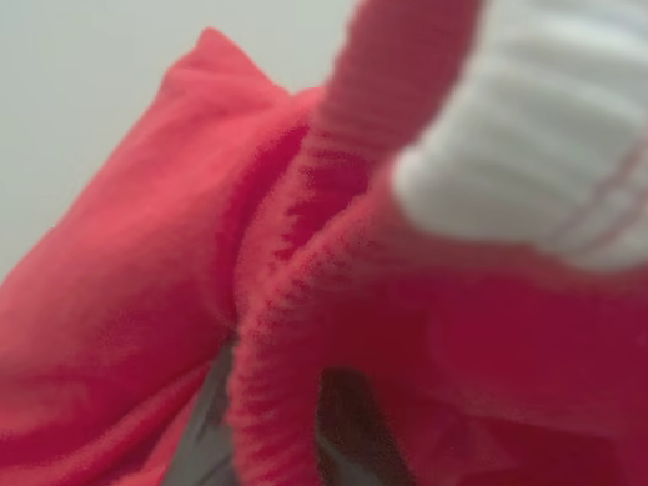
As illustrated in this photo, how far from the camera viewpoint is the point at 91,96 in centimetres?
54.5

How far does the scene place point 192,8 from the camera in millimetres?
594

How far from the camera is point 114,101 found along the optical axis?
56.2 cm

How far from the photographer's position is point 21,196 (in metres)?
0.52

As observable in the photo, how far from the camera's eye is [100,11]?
1.752 ft

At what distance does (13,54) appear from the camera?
0.49 m

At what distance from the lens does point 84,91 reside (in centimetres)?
53.9
